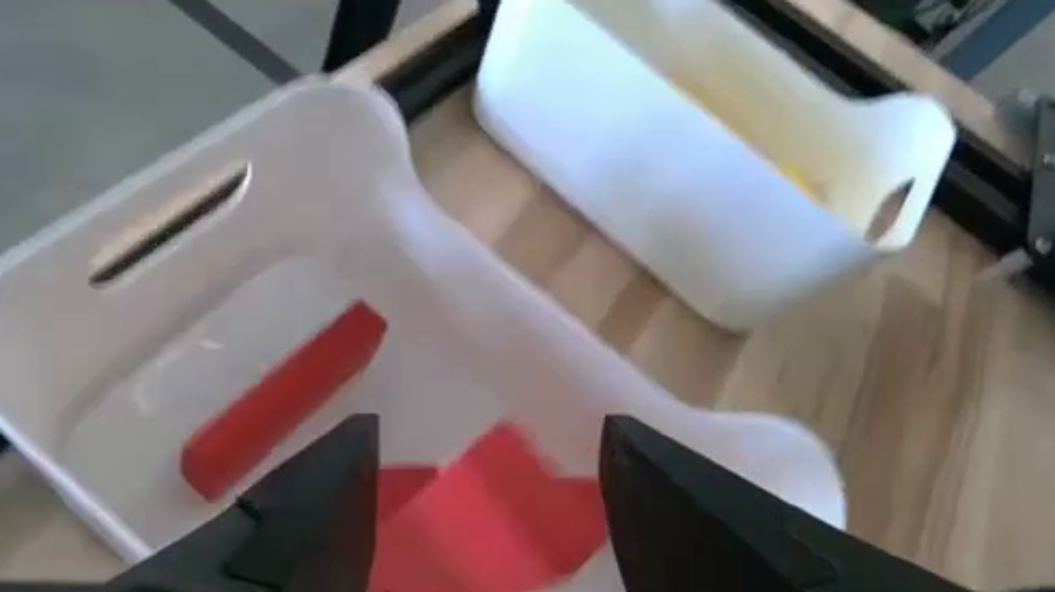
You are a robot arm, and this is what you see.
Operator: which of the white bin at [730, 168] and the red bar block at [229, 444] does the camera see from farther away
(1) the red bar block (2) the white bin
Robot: (2)
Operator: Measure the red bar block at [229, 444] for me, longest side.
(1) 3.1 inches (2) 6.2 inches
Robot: (1)
